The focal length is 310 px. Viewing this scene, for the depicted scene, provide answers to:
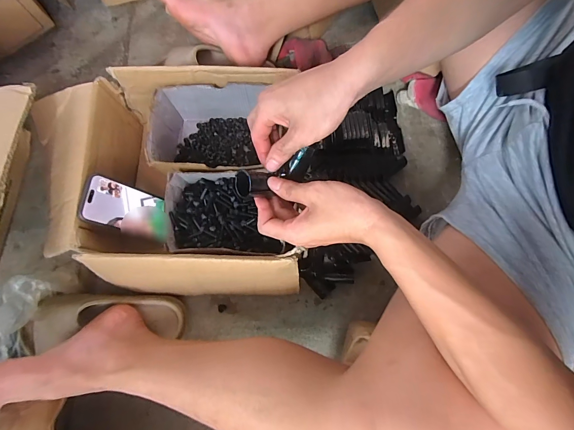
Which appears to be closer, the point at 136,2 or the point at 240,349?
the point at 240,349

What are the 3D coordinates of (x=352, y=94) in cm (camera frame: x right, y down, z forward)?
(6.0, -11.1, 28.9)

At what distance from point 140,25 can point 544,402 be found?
2.906ft

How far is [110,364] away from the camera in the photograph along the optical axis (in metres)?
0.41

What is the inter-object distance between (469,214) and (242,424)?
0.39 m

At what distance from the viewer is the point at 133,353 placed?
41.6 cm

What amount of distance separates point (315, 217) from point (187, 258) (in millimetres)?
196

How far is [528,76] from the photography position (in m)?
0.37

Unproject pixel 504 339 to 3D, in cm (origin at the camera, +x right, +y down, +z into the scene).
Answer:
(17.9, 10.3, 25.9)

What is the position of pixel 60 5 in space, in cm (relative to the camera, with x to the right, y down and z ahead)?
(-50.1, -46.3, 69.5)

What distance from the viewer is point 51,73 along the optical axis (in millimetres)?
663

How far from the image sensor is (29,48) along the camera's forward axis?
678 millimetres

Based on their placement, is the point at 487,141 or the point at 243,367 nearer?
the point at 243,367

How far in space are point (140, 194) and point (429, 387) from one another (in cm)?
46.8

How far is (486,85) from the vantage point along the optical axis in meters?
0.44

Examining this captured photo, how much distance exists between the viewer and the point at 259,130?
1.123 ft

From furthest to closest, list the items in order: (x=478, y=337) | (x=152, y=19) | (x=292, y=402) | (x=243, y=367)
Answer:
(x=152, y=19), (x=243, y=367), (x=292, y=402), (x=478, y=337)

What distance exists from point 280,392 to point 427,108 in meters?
0.54

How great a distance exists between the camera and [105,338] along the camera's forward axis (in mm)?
429

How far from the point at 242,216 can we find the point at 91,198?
213 mm

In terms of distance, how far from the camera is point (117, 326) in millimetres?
446

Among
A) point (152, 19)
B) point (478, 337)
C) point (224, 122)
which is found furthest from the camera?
point (152, 19)

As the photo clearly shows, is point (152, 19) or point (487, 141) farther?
point (152, 19)
